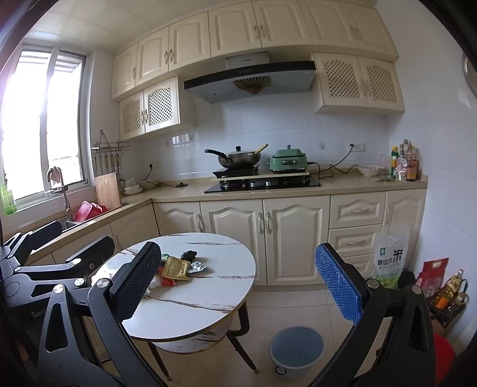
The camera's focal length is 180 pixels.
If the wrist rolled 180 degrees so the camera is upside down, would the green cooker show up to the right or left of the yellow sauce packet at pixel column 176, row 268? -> Left.
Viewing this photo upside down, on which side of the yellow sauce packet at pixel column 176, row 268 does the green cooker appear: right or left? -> Left.
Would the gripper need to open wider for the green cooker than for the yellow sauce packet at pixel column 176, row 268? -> Yes.
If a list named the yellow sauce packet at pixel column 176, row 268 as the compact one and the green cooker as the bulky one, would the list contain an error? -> No.
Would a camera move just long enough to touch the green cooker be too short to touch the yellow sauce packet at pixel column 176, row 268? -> No.
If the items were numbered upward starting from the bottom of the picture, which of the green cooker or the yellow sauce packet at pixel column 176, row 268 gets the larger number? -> The green cooker.
